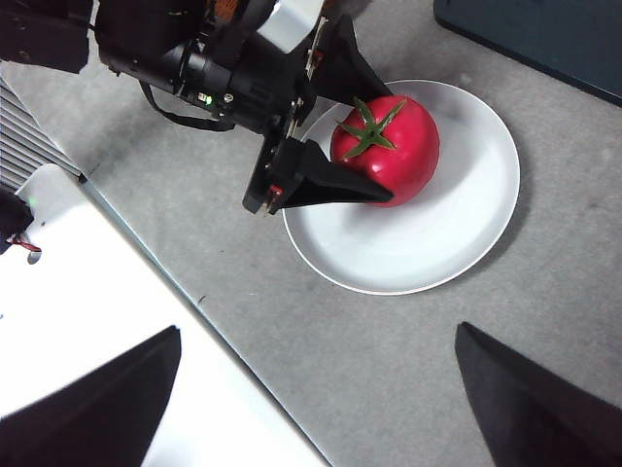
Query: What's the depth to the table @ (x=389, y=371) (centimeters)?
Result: ~31.4cm
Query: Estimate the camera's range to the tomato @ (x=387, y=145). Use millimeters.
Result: ~296mm
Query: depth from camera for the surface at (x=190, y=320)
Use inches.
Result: ~15.2in
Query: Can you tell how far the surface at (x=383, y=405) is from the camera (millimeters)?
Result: ~308mm
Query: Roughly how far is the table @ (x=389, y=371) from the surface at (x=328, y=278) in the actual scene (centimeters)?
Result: ~8.0cm
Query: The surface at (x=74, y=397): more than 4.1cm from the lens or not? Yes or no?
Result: yes
